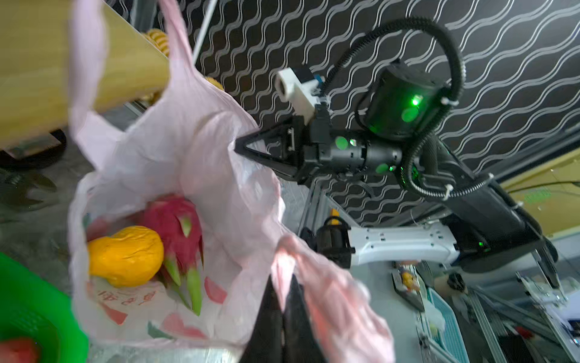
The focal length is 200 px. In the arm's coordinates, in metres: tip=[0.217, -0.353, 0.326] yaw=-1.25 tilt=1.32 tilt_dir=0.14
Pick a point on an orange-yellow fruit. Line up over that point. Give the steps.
Orange-yellow fruit: pixel (125, 256)
Where the gripper would land: (148, 359)
Gap right in the picture ≈ -0.073 m
Gap up in the picture ≈ 0.062 m
Picture right, in the arm's axes = (cos(yaw), sin(yaw)) = (cos(-1.25), sin(-1.25)) = (0.315, -0.949)
Picture up, in the arm's axes = (-sin(yaw), cos(yaw)) = (0.949, 0.315)
Move = gap right × picture right + gap up × picture up = -0.073 × (0.315, -0.949) + 0.062 × (0.949, 0.315) = (0.036, 0.089) m
Goal = tip + move = (0.217, -0.353) + (0.036, 0.089) = (0.253, -0.264) m
Distance to move = √(0.036² + 0.089²) = 0.096 m
Lined up before moving (within 0.02 m)? 0.096 ≥ 0.02, so no
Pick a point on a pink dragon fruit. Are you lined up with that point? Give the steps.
Pink dragon fruit: pixel (175, 226)
Where the gripper would land: (148, 359)
Gap right in the picture ≈ -0.039 m (measured in the arm's xy plane; from this camera angle, the point appears right of the landing spot)
Gap up in the picture ≈ 0.107 m
Picture right, in the arm's axes = (cos(yaw), sin(yaw)) = (cos(-1.25), sin(-1.25)) = (0.315, -0.949)
Picture up, in the arm's axes = (-sin(yaw), cos(yaw)) = (0.949, 0.315)
Move = gap right × picture right + gap up × picture up = -0.039 × (0.315, -0.949) + 0.107 × (0.949, 0.315) = (0.089, 0.071) m
Goal = tip + move = (0.217, -0.353) + (0.089, 0.071) = (0.306, -0.282) m
Distance to move = √(0.089² + 0.071²) = 0.114 m
Lined up (within 0.02 m)? 0.114 ≥ 0.02, so no
